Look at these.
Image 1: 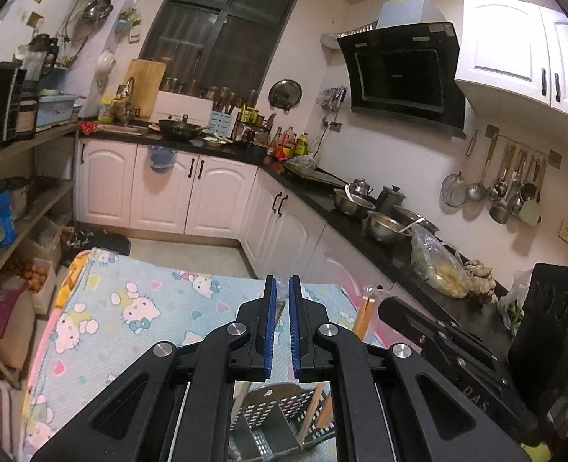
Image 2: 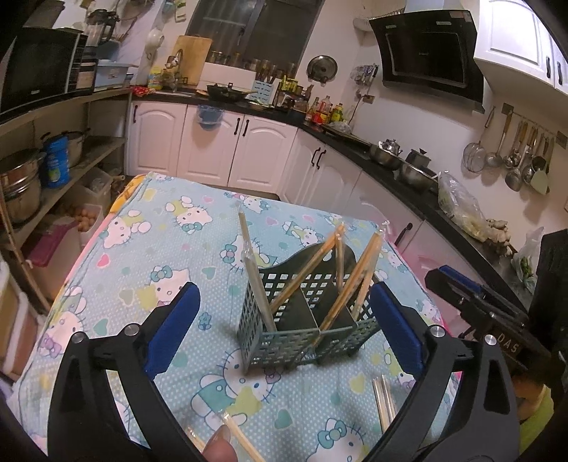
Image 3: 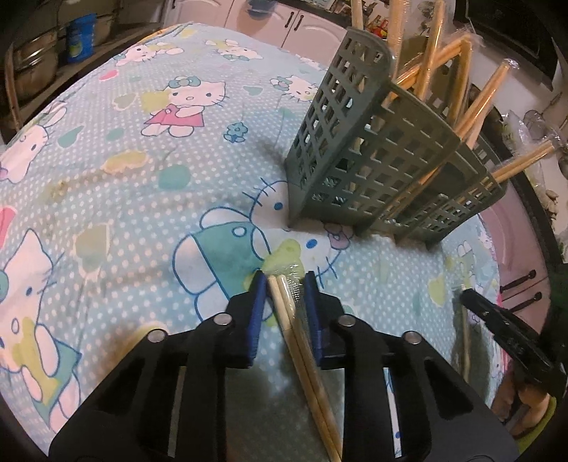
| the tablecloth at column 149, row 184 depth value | 116mm. |
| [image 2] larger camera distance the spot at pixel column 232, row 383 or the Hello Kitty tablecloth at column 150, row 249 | The Hello Kitty tablecloth at column 150, row 249. |
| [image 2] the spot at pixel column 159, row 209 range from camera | 431mm. |
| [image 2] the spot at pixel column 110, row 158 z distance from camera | 1120mm. |
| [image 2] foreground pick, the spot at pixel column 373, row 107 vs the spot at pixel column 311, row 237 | The spot at pixel column 311, row 237. |
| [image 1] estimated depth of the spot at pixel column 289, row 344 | 473mm. |
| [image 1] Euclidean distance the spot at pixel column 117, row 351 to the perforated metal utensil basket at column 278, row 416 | 290mm. |
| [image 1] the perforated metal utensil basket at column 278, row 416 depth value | 237mm. |
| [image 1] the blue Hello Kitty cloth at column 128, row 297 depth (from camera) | 411mm. |
